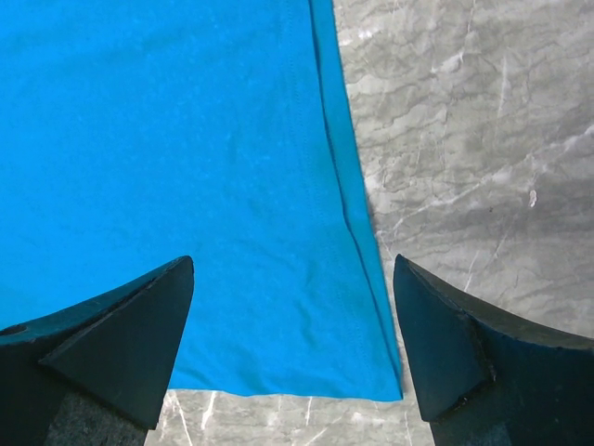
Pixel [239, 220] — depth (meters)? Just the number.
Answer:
0.246
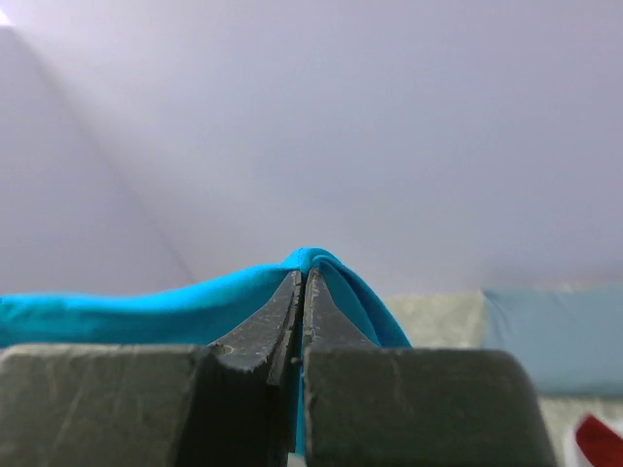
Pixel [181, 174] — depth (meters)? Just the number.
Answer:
0.941
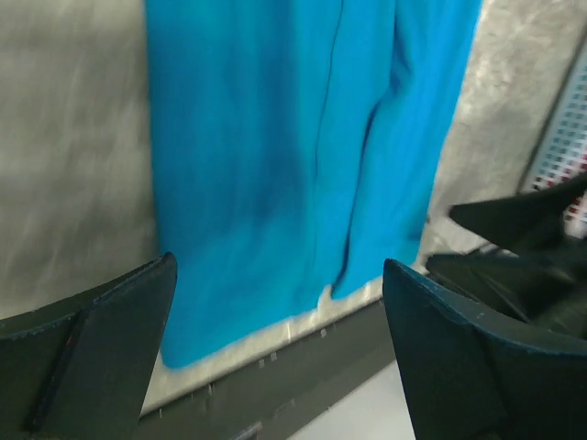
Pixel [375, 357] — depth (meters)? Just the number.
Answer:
0.390
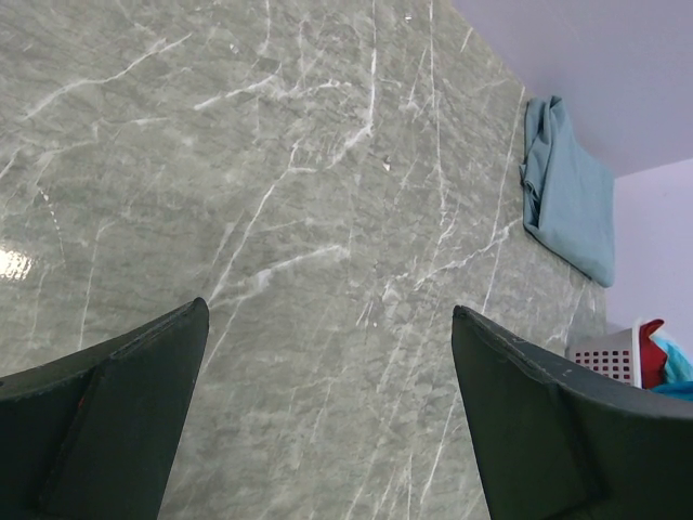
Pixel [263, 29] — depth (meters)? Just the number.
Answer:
0.348
